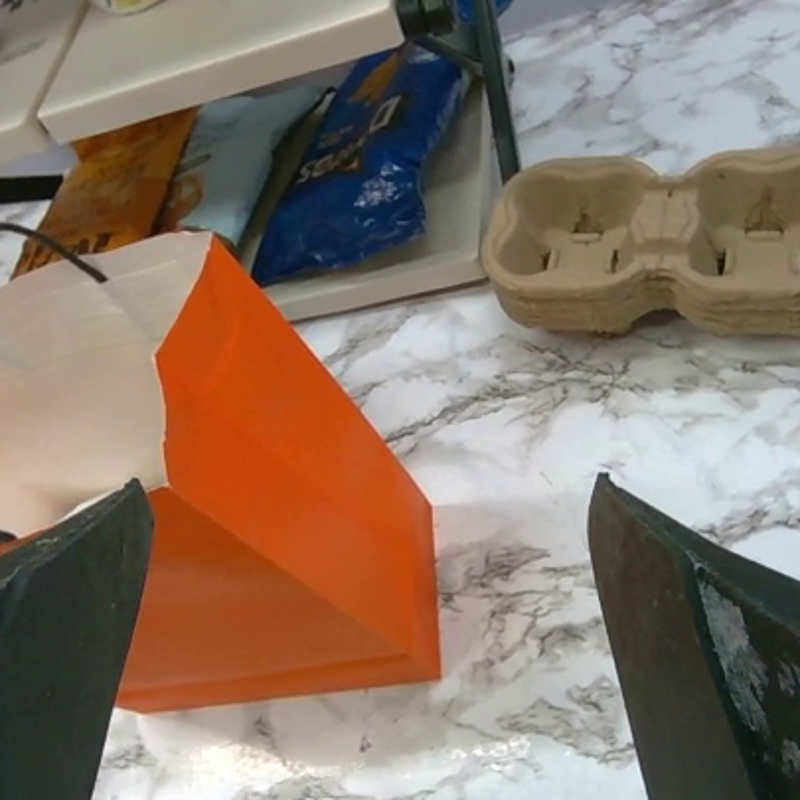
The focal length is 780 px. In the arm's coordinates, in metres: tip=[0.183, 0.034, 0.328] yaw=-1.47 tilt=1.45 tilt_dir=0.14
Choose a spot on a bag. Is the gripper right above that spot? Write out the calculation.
Bag: at (66, 384)
Going straight down, the gripper lands at: (604, 754)
Offset right in the picture ≈ -0.211 m
Offset up in the picture ≈ 0.156 m
Picture right, in the arm's axes = (cos(yaw), sin(yaw)) = (cos(-1.47), sin(-1.47)) = (0.101, -0.995)
Picture up, in the arm's axes = (-sin(yaw), cos(yaw)) = (0.995, 0.101)
Move = offset right × picture right + offset up × picture up = -0.211 × (0.101, -0.995) + 0.156 × (0.995, 0.101) = (0.134, 0.226) m
New position = tip + move = (0.183, 0.034) + (0.134, 0.226) = (0.317, 0.260) m
Length of the move = √(0.134² + 0.226²) = 0.263 m
Lined up (within 0.02 m)? 0.263 ≥ 0.02, so no
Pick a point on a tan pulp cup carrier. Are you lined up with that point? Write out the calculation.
Tan pulp cup carrier: at (755, 243)
Going straight down, the gripper lands at: (604, 754)
Offset right in the picture ≈ 0.139 m
Offset up in the picture ≈ 0.273 m
Picture right, in the arm's axes = (cos(yaw), sin(yaw)) = (cos(-1.47), sin(-1.47)) = (0.101, -0.995)
Picture up, in the arm's axes = (-sin(yaw), cos(yaw)) = (0.995, 0.101)
Move = offset right × picture right + offset up × picture up = 0.139 × (0.101, -0.995) + 0.273 × (0.995, 0.101) = (0.286, -0.111) m
New position = tip + move = (0.183, 0.034) + (0.286, -0.111) = (0.469, -0.077) m
Length of the move = √(0.286² + (-0.111)²) = 0.307 m
Lined up (within 0.02 m)? 0.307 ≥ 0.02, so no
